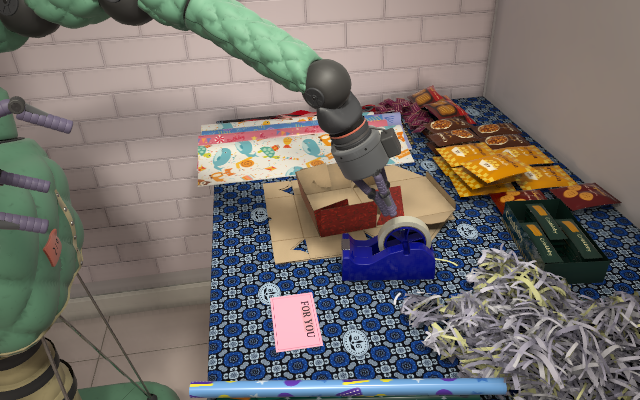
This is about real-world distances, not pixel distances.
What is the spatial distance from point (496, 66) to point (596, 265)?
34.90 inches

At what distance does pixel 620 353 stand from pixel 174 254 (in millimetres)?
1453

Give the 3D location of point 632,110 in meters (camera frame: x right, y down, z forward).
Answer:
(0.641, -0.184, 1.061)

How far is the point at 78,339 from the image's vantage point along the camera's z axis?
72.89 inches

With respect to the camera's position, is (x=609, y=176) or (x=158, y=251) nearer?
(x=609, y=176)

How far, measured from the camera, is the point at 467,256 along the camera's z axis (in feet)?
3.31

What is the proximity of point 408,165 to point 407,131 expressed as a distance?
20.5 cm

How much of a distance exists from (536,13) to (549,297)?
86.2cm

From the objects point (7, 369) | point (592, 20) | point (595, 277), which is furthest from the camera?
point (592, 20)

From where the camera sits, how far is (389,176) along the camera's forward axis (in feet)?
4.15

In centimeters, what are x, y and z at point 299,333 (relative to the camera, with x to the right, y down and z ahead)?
(-3.4, 22.0, 85.4)

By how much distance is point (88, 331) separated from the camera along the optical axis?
1883 millimetres

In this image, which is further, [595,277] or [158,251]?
[158,251]

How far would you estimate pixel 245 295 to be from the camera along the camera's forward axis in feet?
3.07

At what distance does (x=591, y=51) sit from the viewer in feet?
3.83

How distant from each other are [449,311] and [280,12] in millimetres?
1000

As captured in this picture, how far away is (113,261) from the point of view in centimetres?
182.9

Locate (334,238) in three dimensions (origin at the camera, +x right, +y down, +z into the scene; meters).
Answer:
(0.030, 0.079, 1.067)

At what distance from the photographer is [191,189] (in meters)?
1.73

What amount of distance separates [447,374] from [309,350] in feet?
0.70

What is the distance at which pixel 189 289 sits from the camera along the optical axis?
1938mm

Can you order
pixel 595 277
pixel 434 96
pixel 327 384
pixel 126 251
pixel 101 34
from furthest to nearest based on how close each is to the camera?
pixel 126 251, pixel 434 96, pixel 101 34, pixel 595 277, pixel 327 384

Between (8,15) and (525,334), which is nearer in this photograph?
(525,334)
